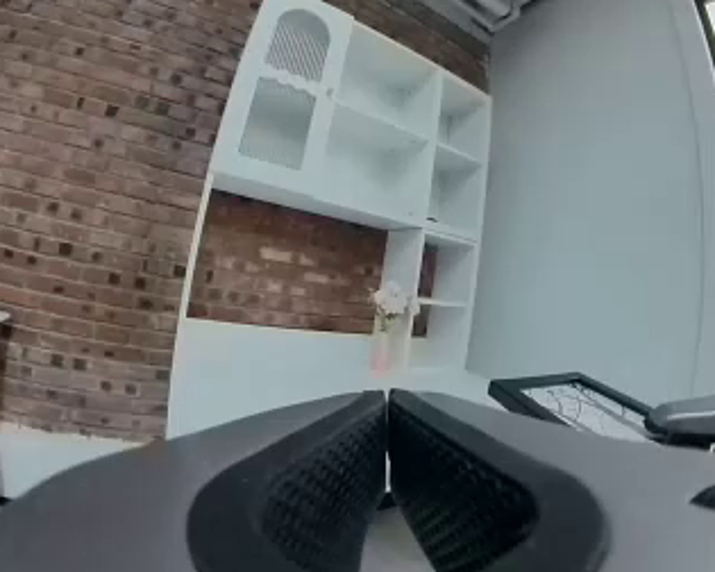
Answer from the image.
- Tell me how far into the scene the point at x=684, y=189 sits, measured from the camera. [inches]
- Around 35.4 inches
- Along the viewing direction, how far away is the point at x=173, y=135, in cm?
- Around 104.5 centimeters
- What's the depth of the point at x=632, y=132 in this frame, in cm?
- Around 105.4 centimeters
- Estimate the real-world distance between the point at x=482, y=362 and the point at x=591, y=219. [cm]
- Around 86.0 centimeters
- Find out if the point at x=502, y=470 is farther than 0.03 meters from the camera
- Yep
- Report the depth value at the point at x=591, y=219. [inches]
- Around 48.3 inches
